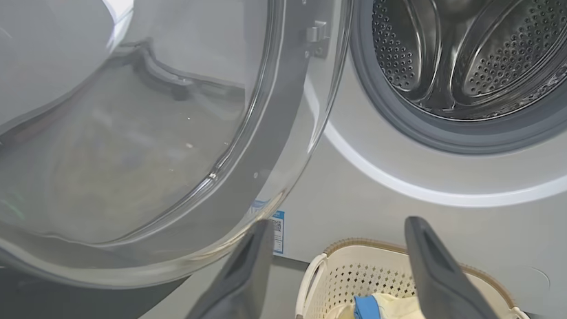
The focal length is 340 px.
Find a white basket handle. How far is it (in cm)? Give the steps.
Position in the image: (315, 270)
Edge pixels: (296, 314), (322, 253)
Size in the image = sqrt((322 - 296)**2 + (314 - 253)**2) = 66 px
Real size ~ 8.5 cm
Distance = focal length * real size / size in the image = 340 * 8.5 / 66 = 43.8 cm
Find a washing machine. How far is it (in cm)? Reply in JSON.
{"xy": [560, 56], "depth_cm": 38.6}
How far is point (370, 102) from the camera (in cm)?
42.6
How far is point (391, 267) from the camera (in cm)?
51.5
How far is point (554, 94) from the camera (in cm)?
39.5
